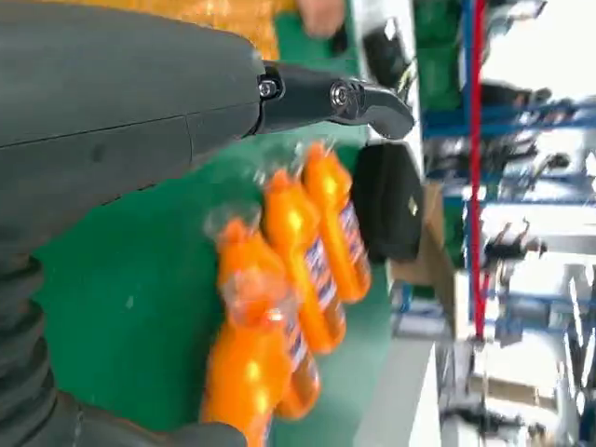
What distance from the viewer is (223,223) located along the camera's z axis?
0.46 m

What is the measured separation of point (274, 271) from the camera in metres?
0.46

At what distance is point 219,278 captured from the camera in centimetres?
46.1

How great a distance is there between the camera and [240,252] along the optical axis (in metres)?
0.44

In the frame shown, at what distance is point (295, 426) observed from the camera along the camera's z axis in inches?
24.56

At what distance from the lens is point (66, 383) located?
0.31 metres

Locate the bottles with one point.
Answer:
(304, 270)
